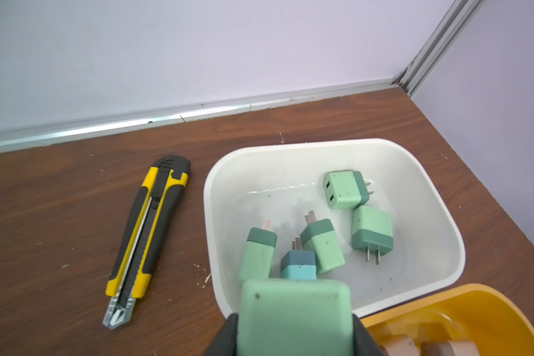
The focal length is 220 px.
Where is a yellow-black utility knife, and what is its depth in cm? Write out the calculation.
Location: (149, 226)
Edge pixels: (123, 234), (161, 248)
Apparent size = √((161 - 123)² + (248 - 234)²) = 40 px
Actual size ≈ 3.7 cm
Distance = focal length × actual size / apparent size = 220 × 3.7 / 40 = 20.4 cm
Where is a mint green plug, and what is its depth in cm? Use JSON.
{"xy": [295, 301], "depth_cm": 7.3}
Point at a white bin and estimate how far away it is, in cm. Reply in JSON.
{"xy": [212, 181], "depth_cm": 19.6}
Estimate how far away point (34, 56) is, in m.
0.215
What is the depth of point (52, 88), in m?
0.240
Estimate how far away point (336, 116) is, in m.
0.384
